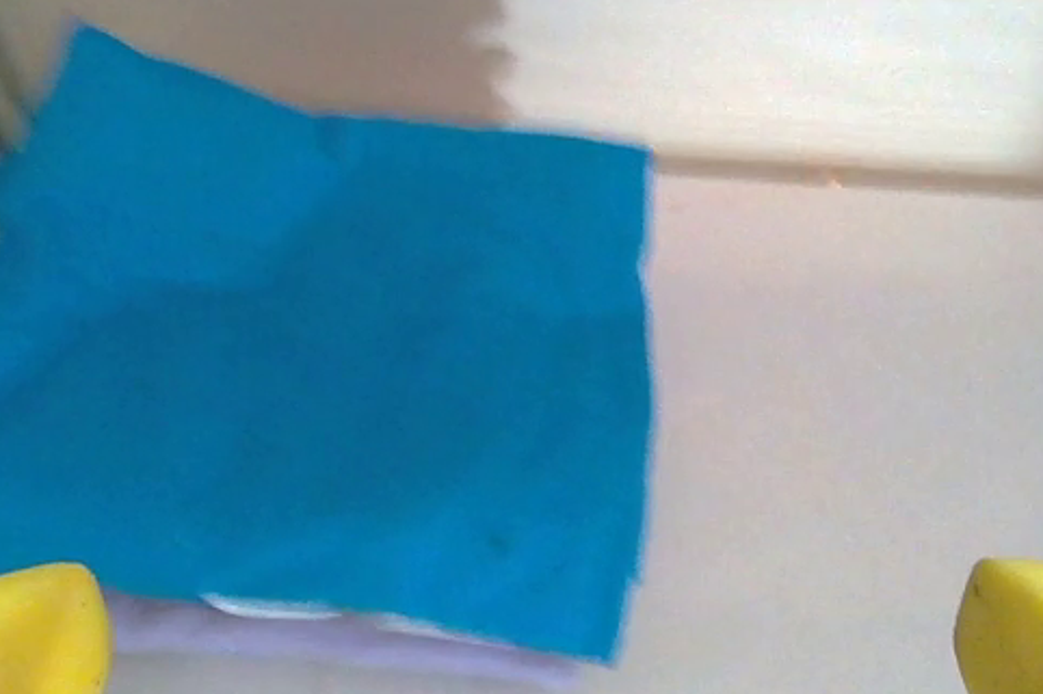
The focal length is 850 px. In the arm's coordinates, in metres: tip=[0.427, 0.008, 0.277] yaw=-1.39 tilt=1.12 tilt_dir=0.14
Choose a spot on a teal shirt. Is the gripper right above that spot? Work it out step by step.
Teal shirt: at (299, 357)
Where the gripper would land: below the picture
Gap right in the picture ≈ -0.065 m
Gap up in the picture ≈ 0.128 m
Picture right, in the arm's axes = (cos(yaw), sin(yaw)) = (cos(-1.39), sin(-1.39)) = (0.180, -0.984)
Picture up, in the arm's axes = (-sin(yaw), cos(yaw)) = (0.984, 0.180)
Move = gap right × picture right + gap up × picture up = -0.065 × (0.180, -0.984) + 0.128 × (0.984, 0.180) = (0.114, 0.087) m
Target = tip + move = (0.427, 0.008) + (0.114, 0.087) = (0.541, 0.095) m
Length of the move = √(0.114² + 0.087²) = 0.143 m
Lined up (within 0.02 m)? 0.143 ≥ 0.02, so no
